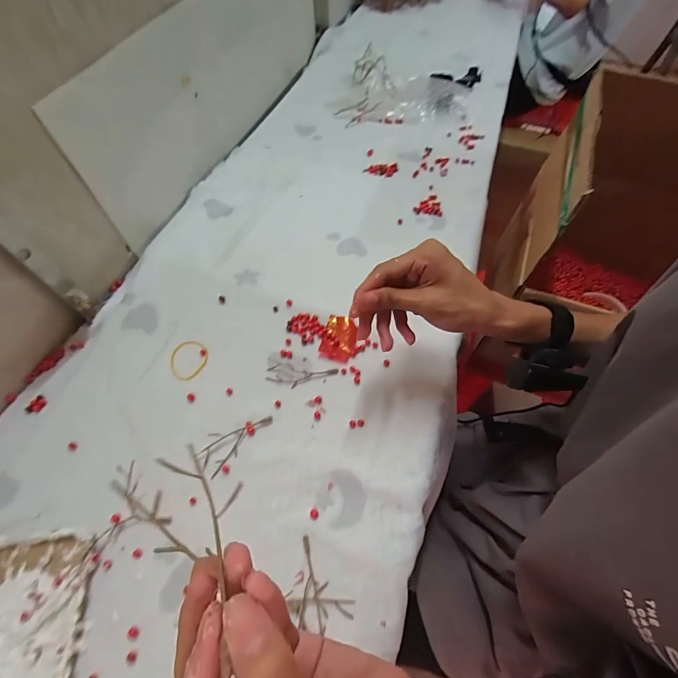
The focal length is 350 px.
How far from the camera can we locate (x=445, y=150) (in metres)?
0.668

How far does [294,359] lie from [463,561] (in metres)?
0.325

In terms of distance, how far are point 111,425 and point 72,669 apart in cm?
20.8

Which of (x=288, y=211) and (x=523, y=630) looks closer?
(x=523, y=630)

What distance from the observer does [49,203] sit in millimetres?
397

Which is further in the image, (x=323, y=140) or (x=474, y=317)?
(x=323, y=140)

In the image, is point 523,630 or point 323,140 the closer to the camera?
point 523,630

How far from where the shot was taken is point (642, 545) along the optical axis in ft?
0.662

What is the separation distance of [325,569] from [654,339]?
316 millimetres

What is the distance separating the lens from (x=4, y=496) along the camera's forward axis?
349 millimetres

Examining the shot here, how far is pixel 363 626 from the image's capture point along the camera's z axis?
0.957 ft

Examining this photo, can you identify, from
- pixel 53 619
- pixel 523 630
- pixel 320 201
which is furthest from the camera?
pixel 320 201

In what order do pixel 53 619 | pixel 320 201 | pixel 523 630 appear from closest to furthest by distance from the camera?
pixel 53 619 → pixel 523 630 → pixel 320 201

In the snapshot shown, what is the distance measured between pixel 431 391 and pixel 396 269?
0.168 metres

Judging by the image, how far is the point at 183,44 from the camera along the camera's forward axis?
833 mm

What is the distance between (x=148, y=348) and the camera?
442 mm

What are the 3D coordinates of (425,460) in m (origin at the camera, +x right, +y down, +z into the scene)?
(0.089, 0.125, 0.363)

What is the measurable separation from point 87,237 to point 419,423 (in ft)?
1.554

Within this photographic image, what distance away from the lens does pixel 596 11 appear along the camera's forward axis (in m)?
1.142

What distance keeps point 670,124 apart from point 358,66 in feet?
2.004

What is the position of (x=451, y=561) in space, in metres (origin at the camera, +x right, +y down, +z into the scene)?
(0.140, 0.275, 0.437)

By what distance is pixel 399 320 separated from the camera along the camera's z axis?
12.89 inches

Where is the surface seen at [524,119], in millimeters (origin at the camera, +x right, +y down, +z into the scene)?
(679, -805, 1295)
